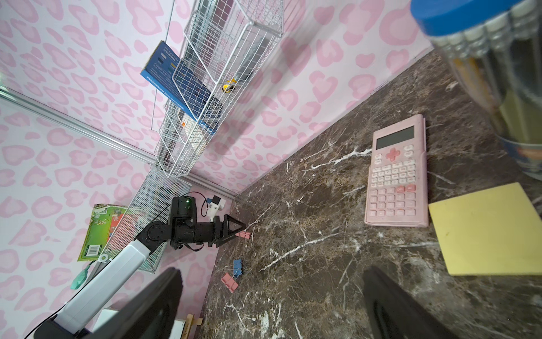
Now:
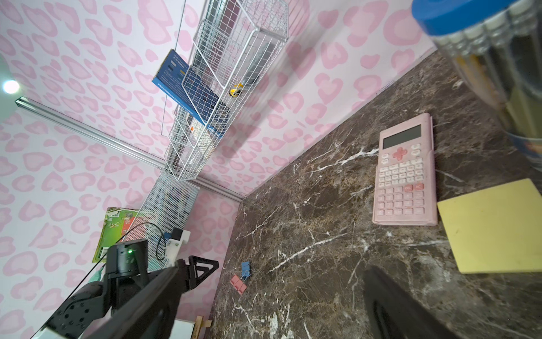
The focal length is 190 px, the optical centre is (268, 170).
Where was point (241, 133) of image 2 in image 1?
[234, 130]
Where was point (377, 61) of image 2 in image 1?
[372, 60]
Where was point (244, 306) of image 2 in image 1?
[236, 305]
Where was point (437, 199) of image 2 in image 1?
[428, 201]
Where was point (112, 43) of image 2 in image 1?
[98, 32]
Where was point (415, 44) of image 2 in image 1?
[410, 45]
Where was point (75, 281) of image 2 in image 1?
[60, 280]
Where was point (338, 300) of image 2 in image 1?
[329, 300]
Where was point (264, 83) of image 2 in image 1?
[258, 79]
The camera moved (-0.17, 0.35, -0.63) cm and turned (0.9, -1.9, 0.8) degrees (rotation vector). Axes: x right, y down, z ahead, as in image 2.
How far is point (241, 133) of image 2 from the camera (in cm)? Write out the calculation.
Same point in image 1: (234, 130)
Lens distortion: small
With the camera's turn undone = (234, 130) rotated by (-0.9, 1.9, -0.8) degrees = (240, 134)
Shift in x = 240 − 241 = -1 px, too small to triangulate
Depth by eye ≈ 67.1 cm
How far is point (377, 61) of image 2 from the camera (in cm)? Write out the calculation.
Same point in image 1: (372, 60)
Lens distortion: small, but non-square pixels can throw off triangulation
Depth by eye ≈ 41.0 cm
